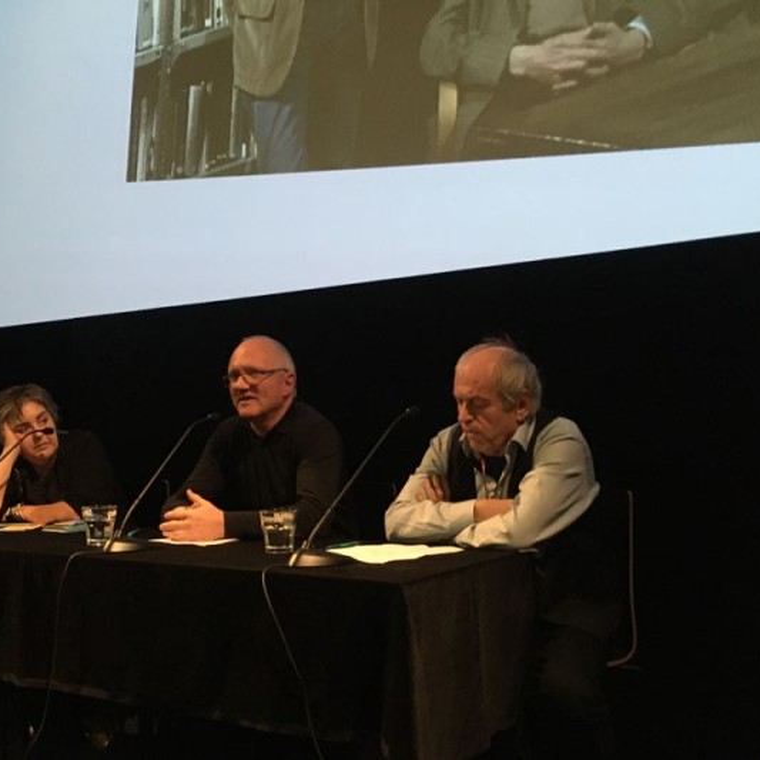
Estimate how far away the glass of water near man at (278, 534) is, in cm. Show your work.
Opposite edges: (278, 508), (278, 554)
Real span across the view ≈ 9.2 cm
Span in the image = 554 - 508 = 46 px
Focal length ≈ 1030 px
Distance = focal length * real span / span in the image = 1030 * 9.2 / 46 = 206.0 cm
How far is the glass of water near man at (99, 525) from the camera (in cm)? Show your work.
Opposite edges: (99, 504), (99, 547)
Real span across the view ≈ 9.2 cm
Span in the image = 547 - 504 = 43 px
Distance = focal length * real span / span in the image = 1030 * 9.2 / 43 = 220.4 cm
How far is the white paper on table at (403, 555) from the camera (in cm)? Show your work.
Opposite edges: (328, 552), (462, 549)
Real span across the view ≈ 26.3 cm
Span in the image = sqrt((462 - 328)^2 + (552 - 549)^2) = 134 px
Distance = focal length * real span / span in the image = 1030 * 26.3 / 134 = 202.2 cm
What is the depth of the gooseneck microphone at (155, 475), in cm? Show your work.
Opposite edges: (209, 412), (102, 548)
Real span across the view ≈ 36.2 cm
Span in the image = sqrt((209 - 102)^2 + (548 - 412)^2) = 173 px
Distance = focal length * real span / span in the image = 1030 * 36.2 / 173 = 215.5 cm
